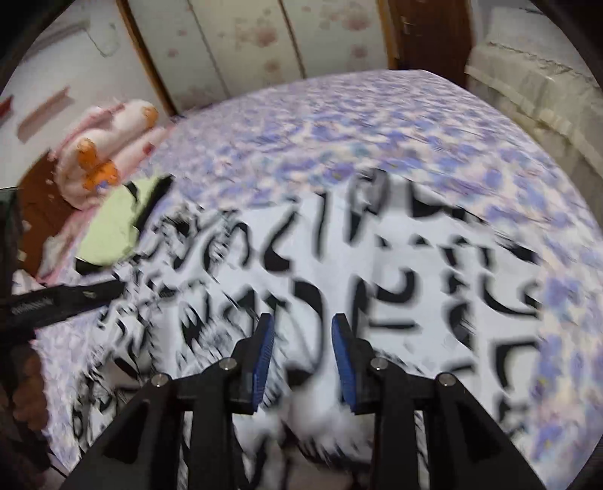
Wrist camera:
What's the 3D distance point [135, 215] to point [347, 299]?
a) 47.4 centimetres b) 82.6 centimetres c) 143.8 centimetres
a)

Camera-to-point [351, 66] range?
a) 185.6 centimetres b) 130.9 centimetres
b)

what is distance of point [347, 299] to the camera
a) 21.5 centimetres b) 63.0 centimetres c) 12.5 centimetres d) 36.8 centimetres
a)

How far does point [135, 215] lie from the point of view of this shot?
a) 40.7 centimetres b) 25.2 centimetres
a)

